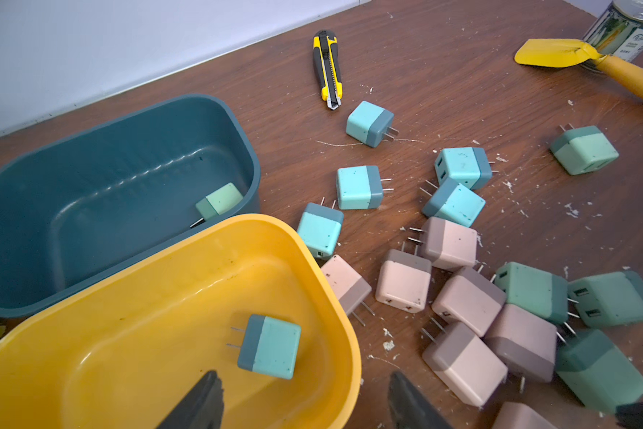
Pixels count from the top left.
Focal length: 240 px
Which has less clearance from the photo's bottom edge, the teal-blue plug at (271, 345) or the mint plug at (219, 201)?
the teal-blue plug
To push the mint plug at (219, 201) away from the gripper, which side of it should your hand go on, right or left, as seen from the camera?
right
